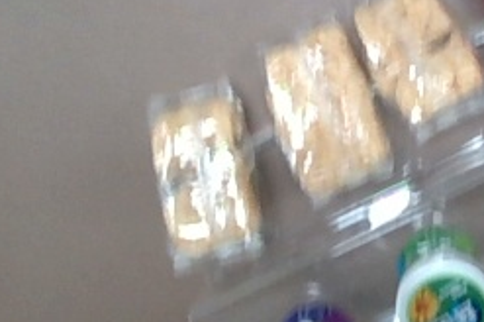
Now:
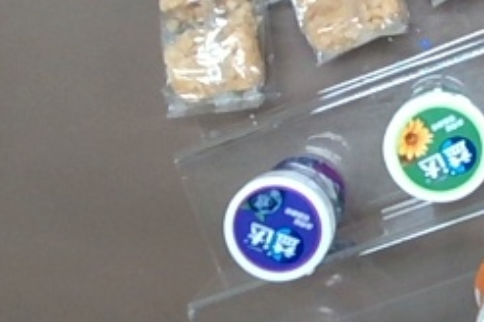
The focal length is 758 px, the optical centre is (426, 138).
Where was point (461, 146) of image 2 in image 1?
[468, 309]
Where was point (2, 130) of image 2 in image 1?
[6, 288]
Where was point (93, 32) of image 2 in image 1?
[86, 186]
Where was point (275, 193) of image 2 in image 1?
out of view
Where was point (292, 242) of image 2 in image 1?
out of view
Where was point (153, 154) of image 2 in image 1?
[158, 295]
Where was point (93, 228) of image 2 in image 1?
out of view
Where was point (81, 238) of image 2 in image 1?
out of view
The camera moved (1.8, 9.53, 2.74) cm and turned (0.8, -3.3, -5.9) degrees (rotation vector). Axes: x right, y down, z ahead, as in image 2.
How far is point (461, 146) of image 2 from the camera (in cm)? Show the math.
Same point in image 1: (468, 309)
Lens distortion: small
With the camera's turn undone = (468, 309) rotated by (-0.8, 3.3, 5.9) degrees = (494, 327)
Shift in y = 327 - 146 = 181 px
Pixels from centre = 327 - 138 = 189 px
Depth = (focal length × move down - pixels from centre × move ahead) / shift = (758 × 9.53 - 189 × 2.74) / 181 = (7223.74 - 517.86) / 181 = 6705.88 / 181 = 37.0 cm
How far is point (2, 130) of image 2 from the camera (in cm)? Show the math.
Same point in image 1: (6, 288)
Lens distortion: small
With the camera's turn undone = (6, 288) rotated by (-0.8, 3.3, 5.9) degrees = (47, 254)
Shift in y = 254 - 130 = 124 px
Pixels from centre = 254 - 138 = 116 px
Depth = (focal length × move down - pixels from centre × move ahead) / shift = (758 × 9.53 - 116 × 2.74) / 124 = (7223.74 - 317.84) / 124 = 6905.9 / 124 = 55.7 cm
